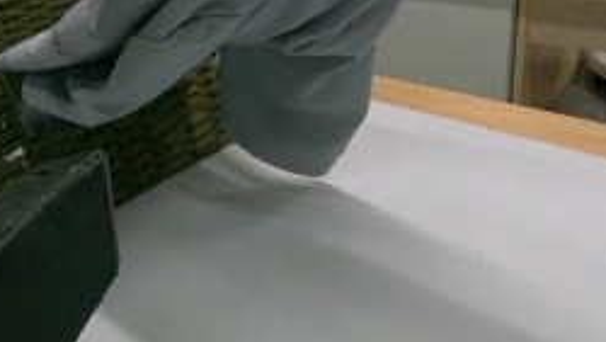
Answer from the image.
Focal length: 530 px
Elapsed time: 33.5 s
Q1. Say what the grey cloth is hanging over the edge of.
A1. a woven basket

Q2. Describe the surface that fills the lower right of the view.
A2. a white tabletop with a wooden edge

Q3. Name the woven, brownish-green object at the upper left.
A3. a basket

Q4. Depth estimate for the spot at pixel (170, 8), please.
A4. 0.213 meters

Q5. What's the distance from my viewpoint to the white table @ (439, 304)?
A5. 0.280 meters

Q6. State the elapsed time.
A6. 33.5 s

